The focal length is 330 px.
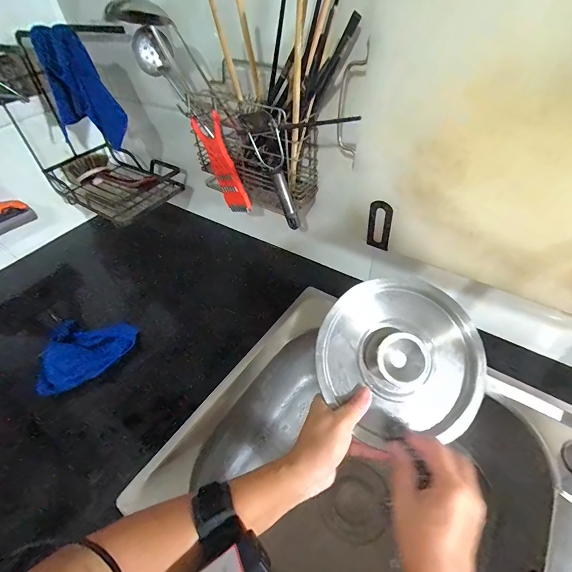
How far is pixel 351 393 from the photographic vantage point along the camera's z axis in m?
0.374

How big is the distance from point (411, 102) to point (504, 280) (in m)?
0.224

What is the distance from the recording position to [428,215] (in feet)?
1.245

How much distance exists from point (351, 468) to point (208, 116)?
22.81 inches

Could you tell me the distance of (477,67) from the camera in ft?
0.983

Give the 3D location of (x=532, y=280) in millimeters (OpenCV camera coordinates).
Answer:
(270, -7, 359)

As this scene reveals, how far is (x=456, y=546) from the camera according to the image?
0.887ft

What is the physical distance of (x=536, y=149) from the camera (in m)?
0.295

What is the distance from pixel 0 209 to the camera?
0.617 metres

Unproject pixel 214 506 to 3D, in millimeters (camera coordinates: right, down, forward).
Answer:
(-67, 207, 308)

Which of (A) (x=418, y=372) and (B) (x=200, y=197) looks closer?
(A) (x=418, y=372)

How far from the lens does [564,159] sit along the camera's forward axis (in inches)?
11.34

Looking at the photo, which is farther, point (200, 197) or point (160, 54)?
point (200, 197)

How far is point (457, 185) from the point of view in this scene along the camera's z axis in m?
0.344

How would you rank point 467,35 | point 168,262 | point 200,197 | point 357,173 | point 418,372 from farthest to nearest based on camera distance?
point 168,262, point 200,197, point 357,173, point 418,372, point 467,35

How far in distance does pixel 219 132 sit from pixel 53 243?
53.2 cm

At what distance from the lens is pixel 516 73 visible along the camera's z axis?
0.929 feet

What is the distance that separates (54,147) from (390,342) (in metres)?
0.778

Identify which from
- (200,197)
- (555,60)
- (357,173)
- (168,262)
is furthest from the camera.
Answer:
(168,262)

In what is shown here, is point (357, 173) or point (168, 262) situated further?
point (168, 262)

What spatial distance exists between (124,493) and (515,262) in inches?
19.82

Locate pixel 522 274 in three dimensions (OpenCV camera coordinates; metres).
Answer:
(0.261, -0.012, 0.363)

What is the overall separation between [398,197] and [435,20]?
0.163 m
